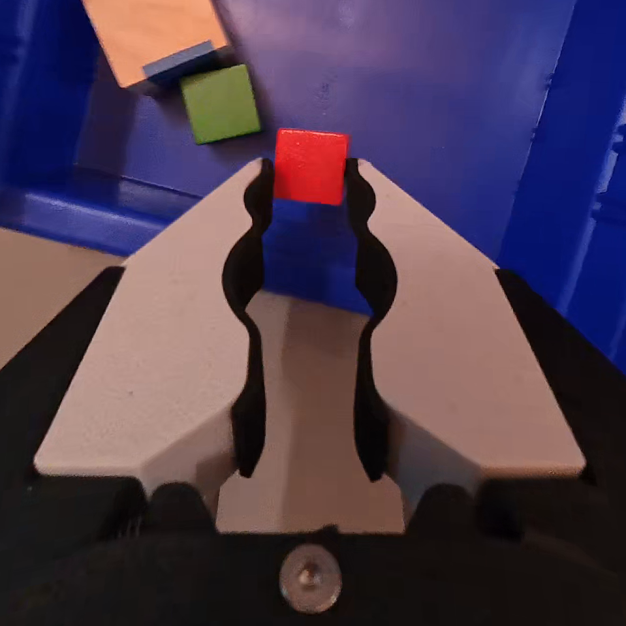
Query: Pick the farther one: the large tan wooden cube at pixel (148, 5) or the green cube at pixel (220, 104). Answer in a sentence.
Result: Given the large tan wooden cube at pixel (148, 5) and the green cube at pixel (220, 104), the farther one from the lens is the green cube.
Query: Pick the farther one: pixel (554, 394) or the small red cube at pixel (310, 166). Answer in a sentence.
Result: Given pixel (554, 394) and the small red cube at pixel (310, 166), the farther one from the lens is the small red cube at pixel (310, 166).
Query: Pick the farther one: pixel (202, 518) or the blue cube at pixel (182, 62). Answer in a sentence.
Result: Given pixel (202, 518) and the blue cube at pixel (182, 62), the farther one from the lens is the blue cube at pixel (182, 62).
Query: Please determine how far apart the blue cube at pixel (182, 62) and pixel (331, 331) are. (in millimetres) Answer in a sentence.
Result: Going straight from the blue cube at pixel (182, 62) to pixel (331, 331) covers 130 millimetres.
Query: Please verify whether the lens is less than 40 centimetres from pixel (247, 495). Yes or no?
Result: Yes
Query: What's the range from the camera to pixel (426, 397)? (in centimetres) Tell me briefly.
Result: Pixel (426, 397) sits 7.5 centimetres from the camera.
